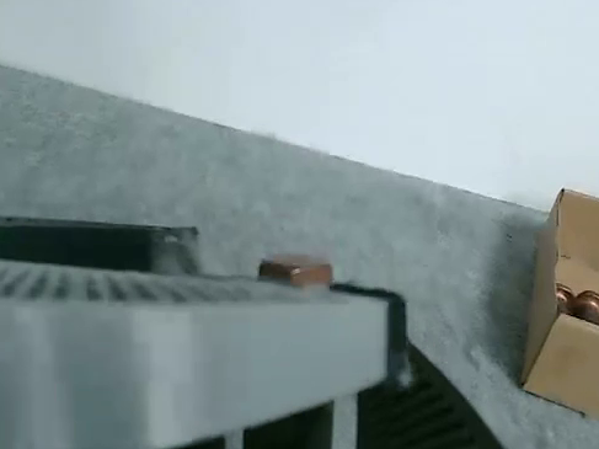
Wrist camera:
The camera depth at the spot at pixel x=579, y=402 is 26.8 centimeters.
Between the spot at pixel x=568, y=208 and the spot at pixel x=111, y=148, the more distant from the lens is the spot at pixel x=111, y=148.
The spot at pixel x=386, y=170 is more remote from the camera than the spot at pixel x=422, y=427 by 38.4 centimeters.
The spot at pixel x=297, y=21 has a depth from the camera of 44.1 centimeters.
Relative to the camera, the spot at pixel x=474, y=384 sits at a depth of 28.0 centimeters.
From the spot at pixel x=297, y=21 to the spot at pixel x=568, y=208 it is 25.0 centimeters.
